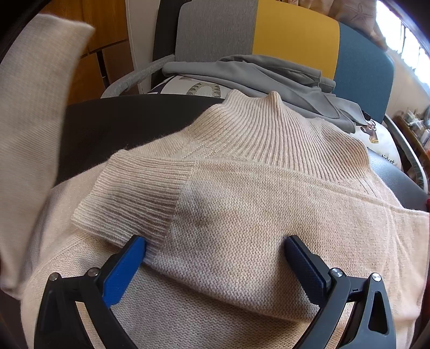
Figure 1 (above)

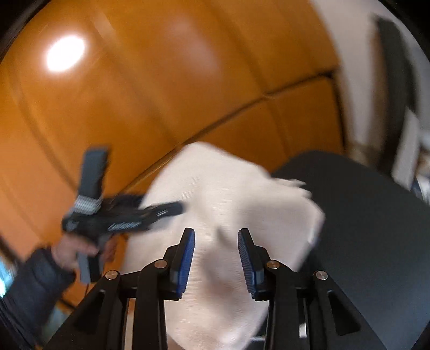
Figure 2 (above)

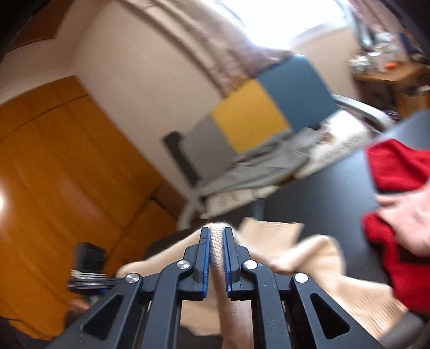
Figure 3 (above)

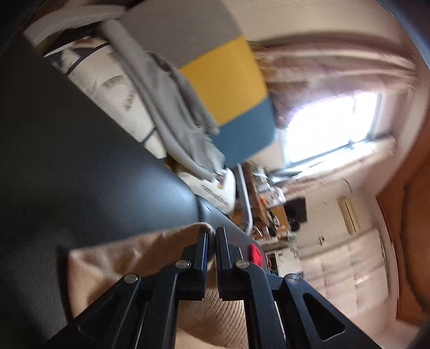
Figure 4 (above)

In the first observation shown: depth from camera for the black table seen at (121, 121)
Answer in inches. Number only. 8.9
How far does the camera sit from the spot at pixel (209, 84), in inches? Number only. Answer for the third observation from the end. 16.7
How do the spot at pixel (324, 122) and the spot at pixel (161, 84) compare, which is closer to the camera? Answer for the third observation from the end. spot at pixel (161, 84)
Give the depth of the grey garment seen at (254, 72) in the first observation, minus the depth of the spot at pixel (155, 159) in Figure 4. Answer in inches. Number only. 6.8
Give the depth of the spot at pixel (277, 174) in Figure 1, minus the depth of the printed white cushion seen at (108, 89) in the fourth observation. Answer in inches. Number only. -7.0
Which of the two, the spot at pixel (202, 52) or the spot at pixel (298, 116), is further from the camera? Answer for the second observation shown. spot at pixel (298, 116)
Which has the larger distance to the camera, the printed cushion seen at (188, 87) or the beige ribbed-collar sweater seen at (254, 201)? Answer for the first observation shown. printed cushion
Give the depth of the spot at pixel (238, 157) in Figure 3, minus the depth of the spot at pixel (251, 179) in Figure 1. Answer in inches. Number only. 37.0
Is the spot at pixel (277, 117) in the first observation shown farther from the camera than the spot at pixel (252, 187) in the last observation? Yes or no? no
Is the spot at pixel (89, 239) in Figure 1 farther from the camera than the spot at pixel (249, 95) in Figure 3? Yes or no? no
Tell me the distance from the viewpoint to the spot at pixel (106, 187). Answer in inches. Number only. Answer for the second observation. 16.1
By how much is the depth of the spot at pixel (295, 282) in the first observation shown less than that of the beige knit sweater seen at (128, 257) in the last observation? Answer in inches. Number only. 2.5
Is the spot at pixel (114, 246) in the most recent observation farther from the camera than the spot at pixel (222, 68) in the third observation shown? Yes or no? no
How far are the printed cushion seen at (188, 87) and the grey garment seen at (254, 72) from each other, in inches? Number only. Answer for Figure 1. 9.4
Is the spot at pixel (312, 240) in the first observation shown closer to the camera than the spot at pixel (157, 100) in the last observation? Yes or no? yes
